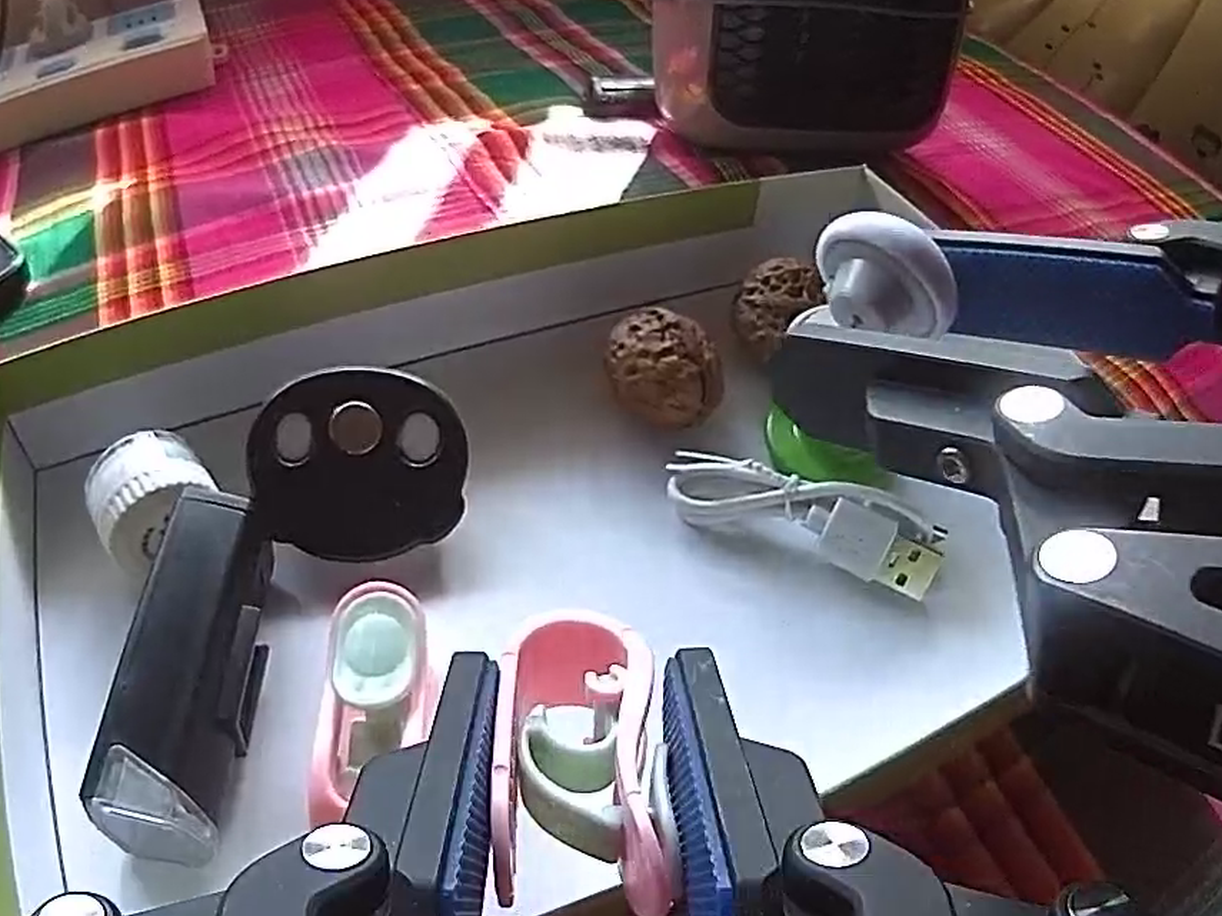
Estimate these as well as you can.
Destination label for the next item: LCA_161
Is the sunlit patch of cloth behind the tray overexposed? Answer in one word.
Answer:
Yes
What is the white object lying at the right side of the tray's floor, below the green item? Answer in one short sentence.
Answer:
It is a bundled white USB cable.
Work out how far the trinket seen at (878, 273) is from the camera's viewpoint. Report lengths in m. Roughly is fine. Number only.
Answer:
0.13
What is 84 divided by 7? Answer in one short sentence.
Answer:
84 divided by 7 is 12.
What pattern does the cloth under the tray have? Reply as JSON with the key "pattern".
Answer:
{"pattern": "plaid"}
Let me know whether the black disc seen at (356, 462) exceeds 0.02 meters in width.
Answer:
Yes.
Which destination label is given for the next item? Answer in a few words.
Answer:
Label LCA_161
